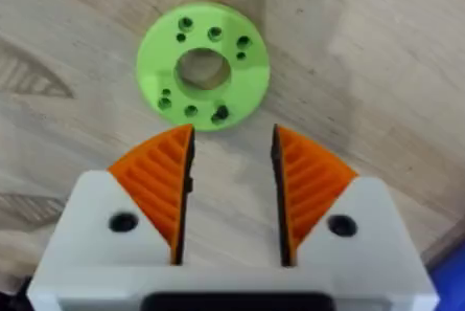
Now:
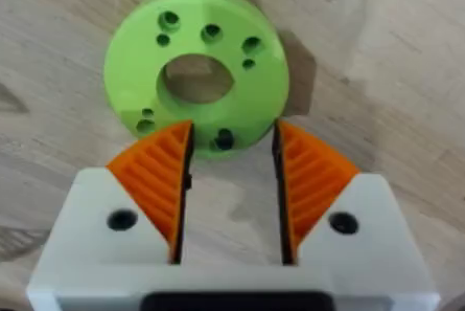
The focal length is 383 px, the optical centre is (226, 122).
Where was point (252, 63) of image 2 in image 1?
[243, 55]
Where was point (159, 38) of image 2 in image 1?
[178, 36]
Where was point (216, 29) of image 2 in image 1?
[219, 30]
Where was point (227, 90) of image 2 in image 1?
[225, 75]
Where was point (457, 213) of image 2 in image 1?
[406, 181]
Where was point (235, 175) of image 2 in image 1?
[231, 149]
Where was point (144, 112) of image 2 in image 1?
[164, 92]
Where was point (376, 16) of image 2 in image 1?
[331, 24]
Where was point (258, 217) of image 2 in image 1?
[249, 185]
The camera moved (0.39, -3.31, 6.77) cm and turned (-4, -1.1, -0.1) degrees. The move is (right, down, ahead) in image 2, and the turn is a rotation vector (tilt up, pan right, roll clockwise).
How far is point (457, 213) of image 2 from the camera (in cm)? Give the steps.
Match in image 1: (406, 181)
Lens distortion: small
Without the rotation = (406, 181) rotated by (4, 1.1, 0.1) degrees = (413, 155)
Disparity in y = 155 − 213 = -58 px
Pixels from centre = 155 − 122 = 33 px
Depth = (focal length × move down − pixels from centre × move ahead) / disparity = (383 × (-3.31) − 33 × 6.77) / (-58) = (-1267.73 − 223.41) / (-58) = -1491.14 / (-58) = 25.7 cm
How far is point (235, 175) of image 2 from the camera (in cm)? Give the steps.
Match in image 1: (231, 149)
Lens distortion: small
Without the rotation = (231, 149) rotated by (4, 1.1, 0.1) degrees = (238, 122)
Disparity in y = 122 − 175 = -53 px
Pixels from centre = 122 − 122 = 0 px
Depth = (focal length × move down − pixels from centre × move ahead) / disparity = (383 × (-3.31) − 0 × 6.77) / (-53) = (-1267.73 − 0) / (-53) = -1267.73 / (-53) = 23.9 cm
